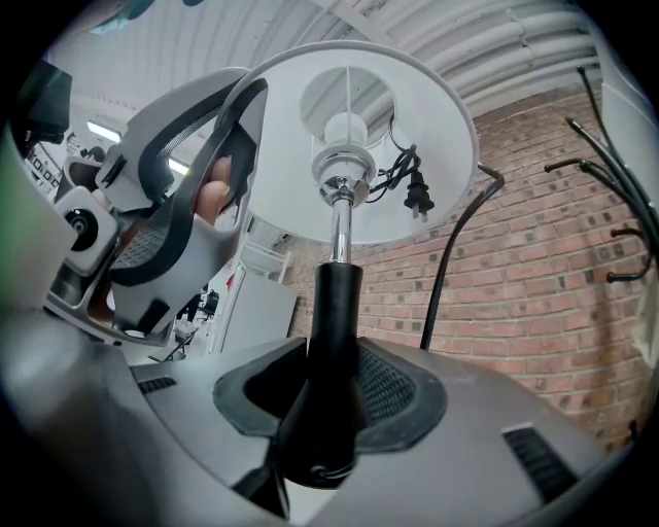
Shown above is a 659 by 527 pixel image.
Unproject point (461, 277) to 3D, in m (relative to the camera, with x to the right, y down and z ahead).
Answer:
(0.496, 0.059, 0.484)

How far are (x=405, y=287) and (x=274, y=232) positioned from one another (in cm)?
266.2

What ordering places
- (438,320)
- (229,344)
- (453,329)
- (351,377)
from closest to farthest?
(351,377)
(453,329)
(438,320)
(229,344)

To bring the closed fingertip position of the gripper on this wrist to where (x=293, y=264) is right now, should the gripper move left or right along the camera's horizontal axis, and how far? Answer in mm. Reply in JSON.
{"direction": "left", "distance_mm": 464}

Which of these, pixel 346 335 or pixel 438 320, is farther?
pixel 438 320

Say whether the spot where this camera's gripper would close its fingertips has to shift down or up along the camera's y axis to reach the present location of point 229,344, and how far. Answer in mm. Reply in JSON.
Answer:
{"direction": "down", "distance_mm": 562}

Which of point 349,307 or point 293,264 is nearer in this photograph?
point 349,307

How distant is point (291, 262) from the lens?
205.4cm

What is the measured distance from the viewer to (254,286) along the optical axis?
1.16 meters

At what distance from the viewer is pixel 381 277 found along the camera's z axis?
805 millimetres

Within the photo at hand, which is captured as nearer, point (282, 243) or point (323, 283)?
point (323, 283)

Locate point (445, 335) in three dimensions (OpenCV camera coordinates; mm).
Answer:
(414, 264, 456)

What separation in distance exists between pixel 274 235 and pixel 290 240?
613 millimetres

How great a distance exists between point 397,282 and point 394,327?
21.3 cm

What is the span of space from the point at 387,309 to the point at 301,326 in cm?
82.2

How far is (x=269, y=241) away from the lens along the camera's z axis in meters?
3.29

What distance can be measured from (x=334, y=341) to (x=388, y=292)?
0.71 meters

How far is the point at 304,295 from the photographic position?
1.42m

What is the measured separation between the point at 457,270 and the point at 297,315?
127.7 centimetres

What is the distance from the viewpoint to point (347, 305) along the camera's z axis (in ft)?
0.31

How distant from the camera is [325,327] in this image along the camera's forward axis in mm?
94

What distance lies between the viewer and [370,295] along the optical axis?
0.82m

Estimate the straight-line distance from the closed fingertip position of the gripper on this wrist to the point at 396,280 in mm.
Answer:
700

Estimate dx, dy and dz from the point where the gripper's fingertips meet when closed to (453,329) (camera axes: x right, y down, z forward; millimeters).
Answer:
(443, 188, 334)

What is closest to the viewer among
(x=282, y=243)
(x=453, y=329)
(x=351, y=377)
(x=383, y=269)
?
(x=351, y=377)

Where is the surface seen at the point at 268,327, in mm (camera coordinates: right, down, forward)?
(-512, 543, 1174)

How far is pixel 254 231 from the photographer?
3.00 meters
